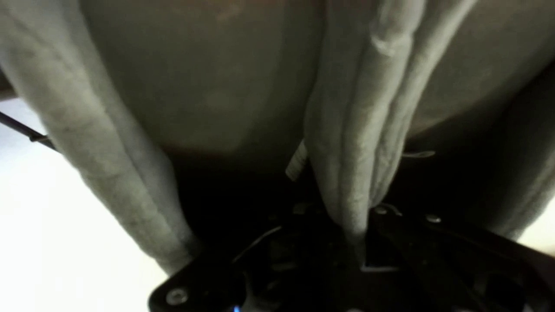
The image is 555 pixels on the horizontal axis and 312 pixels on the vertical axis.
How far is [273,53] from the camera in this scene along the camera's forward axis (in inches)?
3.91

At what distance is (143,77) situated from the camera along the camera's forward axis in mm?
103

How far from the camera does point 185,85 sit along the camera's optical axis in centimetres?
10.6

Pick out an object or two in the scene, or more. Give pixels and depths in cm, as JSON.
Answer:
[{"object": "slippers", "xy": [362, 112], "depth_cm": 9.5}]

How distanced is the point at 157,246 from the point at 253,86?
6.6 cm

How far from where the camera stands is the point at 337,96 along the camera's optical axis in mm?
97

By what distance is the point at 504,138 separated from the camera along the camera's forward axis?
124mm

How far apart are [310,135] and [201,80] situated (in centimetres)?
4.1

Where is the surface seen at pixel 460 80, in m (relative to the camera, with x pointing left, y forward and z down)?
(-0.063, 0.112, -0.027)

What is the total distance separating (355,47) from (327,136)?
29mm

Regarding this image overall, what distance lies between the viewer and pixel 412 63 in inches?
3.55

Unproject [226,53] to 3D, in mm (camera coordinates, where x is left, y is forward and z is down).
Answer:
(16, 99, -33)

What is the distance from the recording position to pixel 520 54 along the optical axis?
0.106 m

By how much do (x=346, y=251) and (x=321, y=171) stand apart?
0.093 ft

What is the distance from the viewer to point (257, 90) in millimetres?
109
